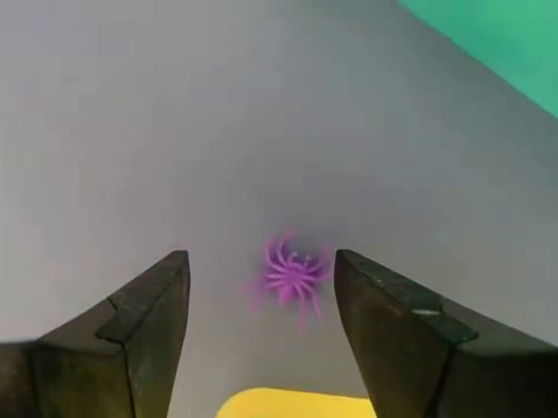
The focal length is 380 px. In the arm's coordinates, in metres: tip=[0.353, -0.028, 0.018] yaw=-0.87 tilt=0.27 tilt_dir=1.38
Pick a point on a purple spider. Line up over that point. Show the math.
Purple spider: pixel (293, 276)
Where the gripper would land: (268, 251)
Offset right in the picture ~ 0.010 m
Offset up in the picture ~ -0.008 m
Picture right, in the arm's axes = (cos(yaw), sin(yaw)) = (cos(-0.87), sin(-0.87)) = (0.645, -0.764)
Picture up, in the arm's axes = (-sin(yaw), cos(yaw)) = (0.764, 0.645)
Move = offset right * picture right + offset up * picture up = 0.010 * (0.645, -0.764) + (-0.008) * (0.764, 0.645) = (0.000, -0.013) m
New position = tip + move = (0.353, -0.028) + (0.000, -0.013) = (0.353, -0.041) m
Length of the move = sqrt(0.000**2 + (-0.013)**2) = 0.013 m
Lined up to begin with (within 0.02 m)? 0.013 < 0.02, so yes
